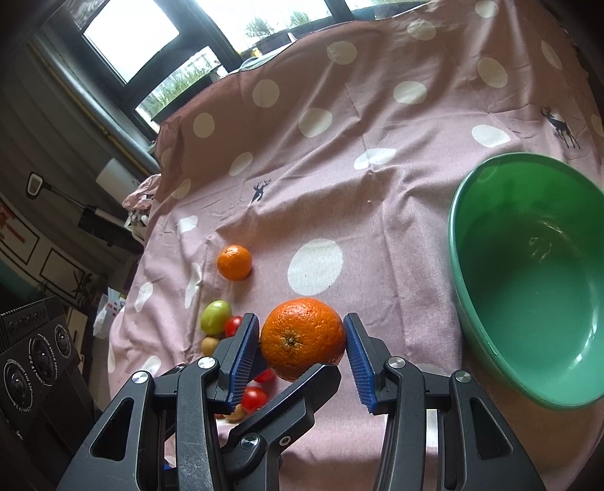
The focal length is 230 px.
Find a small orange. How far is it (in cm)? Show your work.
Location: (233, 261)
Endpoints: (234, 244), (234, 280)
Span in the image = 280 − 244 = 36 px
True span ≈ 4.6 cm
Distance = focal length × true span ÷ span in the image = 230 × 4.6 ÷ 36 = 29.4 cm
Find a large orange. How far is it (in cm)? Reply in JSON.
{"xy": [302, 333], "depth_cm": 10.2}
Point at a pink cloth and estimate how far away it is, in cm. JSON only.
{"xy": [328, 159], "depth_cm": 34.5}
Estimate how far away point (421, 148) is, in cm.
27.5
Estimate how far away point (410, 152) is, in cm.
27.6
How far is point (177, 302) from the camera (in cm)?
33.5
